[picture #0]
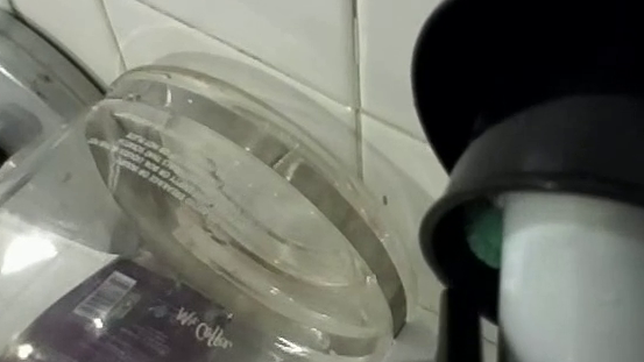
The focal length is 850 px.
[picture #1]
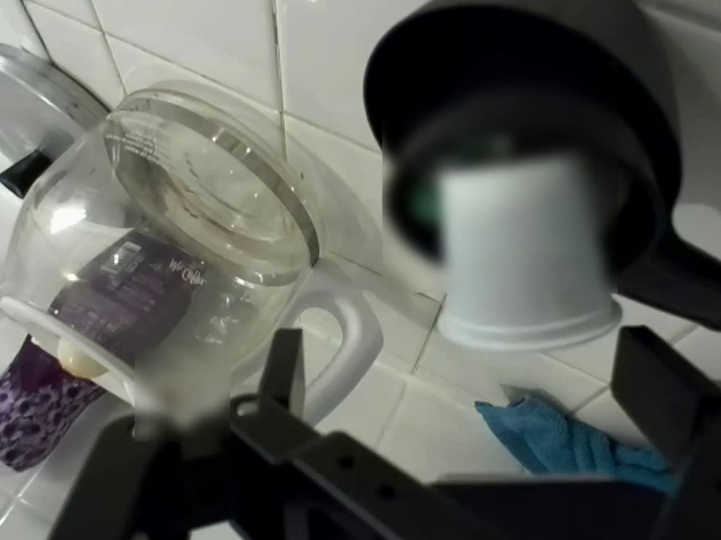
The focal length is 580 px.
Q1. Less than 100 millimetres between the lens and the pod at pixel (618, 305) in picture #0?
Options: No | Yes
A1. No

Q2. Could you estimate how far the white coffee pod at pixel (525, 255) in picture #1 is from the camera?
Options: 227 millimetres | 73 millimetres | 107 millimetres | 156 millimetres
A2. 156 millimetres

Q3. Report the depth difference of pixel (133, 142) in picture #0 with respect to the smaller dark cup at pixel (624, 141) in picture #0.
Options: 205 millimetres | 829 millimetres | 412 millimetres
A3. 205 millimetres

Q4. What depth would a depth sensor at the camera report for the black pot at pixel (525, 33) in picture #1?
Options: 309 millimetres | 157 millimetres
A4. 157 millimetres

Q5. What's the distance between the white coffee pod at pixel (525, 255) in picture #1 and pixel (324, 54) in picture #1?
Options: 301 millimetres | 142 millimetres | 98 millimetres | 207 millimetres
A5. 142 millimetres

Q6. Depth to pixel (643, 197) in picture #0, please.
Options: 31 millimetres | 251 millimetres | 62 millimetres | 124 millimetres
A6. 124 millimetres

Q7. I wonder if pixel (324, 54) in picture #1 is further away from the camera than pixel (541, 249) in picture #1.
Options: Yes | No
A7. Yes

